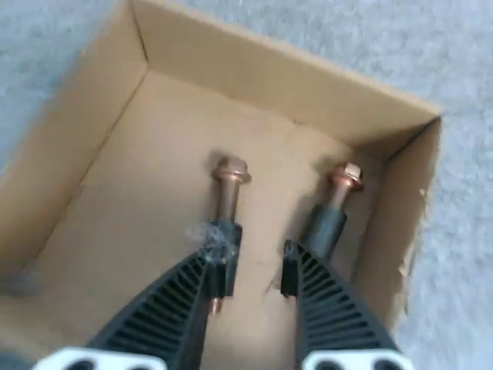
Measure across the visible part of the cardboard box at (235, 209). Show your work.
Actual span ~ 15.7 cm
Endpoints: (13, 160), (415, 250)
Apparent span = sqrt((415 - 13)**2 + (250 - 160)**2) = 412 px
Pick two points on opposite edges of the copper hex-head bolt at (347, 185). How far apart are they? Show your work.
Actual span ~ 1.6 cm
Endpoints: (333, 186), (363, 185)
Apparent span = sqrt((363 - 333)**2 + (186 - 185)**2) = 30 px
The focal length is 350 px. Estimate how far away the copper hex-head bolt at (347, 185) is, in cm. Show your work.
Distance from the camera = focal length * actual span / apparent span = 350 * 1.6 / 30 = 18.7 cm
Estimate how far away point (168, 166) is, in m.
0.186
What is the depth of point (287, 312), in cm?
16.9
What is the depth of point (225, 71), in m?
0.180
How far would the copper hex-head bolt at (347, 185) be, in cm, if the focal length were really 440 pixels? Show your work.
Distance from the camera = focal length * actual span / apparent span = 440 * 1.6 / 30 = 23.5 cm
